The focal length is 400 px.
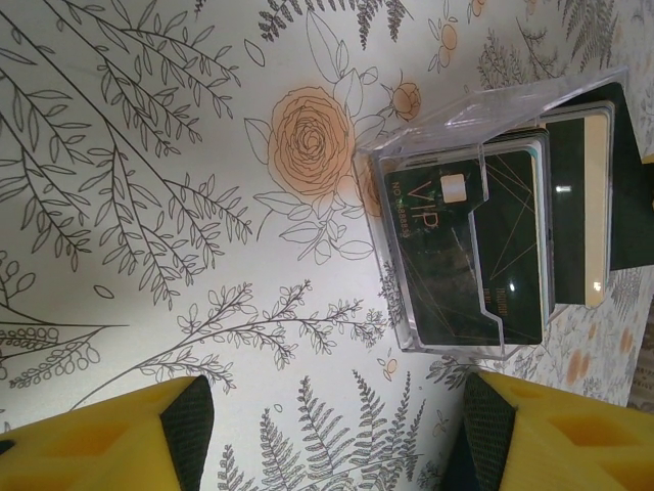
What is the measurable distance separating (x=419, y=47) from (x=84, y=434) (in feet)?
0.60

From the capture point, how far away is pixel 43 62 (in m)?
0.09

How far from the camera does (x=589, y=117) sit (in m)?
0.15

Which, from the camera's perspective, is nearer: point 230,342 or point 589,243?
point 230,342

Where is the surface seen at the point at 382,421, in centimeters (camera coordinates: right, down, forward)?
(2.6, 8.9, 20.1)

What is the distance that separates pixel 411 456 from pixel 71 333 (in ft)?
0.63

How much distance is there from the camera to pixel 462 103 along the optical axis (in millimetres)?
197

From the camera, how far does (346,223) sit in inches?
6.44

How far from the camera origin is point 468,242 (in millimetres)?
151

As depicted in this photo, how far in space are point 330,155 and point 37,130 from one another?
0.301ft

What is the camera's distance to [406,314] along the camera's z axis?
20.1 cm

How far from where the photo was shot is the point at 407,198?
156 mm

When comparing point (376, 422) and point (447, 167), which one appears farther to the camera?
point (376, 422)

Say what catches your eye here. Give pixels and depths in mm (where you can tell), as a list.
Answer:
- dark green VIP card (480, 256): 152 mm
- clear box (409, 164)

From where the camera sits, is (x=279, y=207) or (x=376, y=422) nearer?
(x=279, y=207)

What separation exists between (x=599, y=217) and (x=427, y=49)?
104 mm

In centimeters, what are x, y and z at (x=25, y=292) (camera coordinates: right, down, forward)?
(-7.4, 1.1, 9.5)

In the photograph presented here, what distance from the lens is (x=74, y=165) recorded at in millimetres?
98
